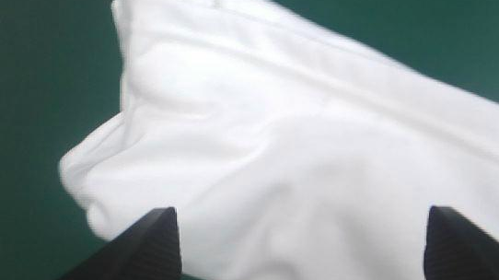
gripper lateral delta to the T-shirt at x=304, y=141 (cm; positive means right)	+0.4
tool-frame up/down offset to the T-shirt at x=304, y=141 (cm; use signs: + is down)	+2.7
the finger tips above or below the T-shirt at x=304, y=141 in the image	below
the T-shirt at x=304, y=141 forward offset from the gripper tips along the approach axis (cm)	12.9
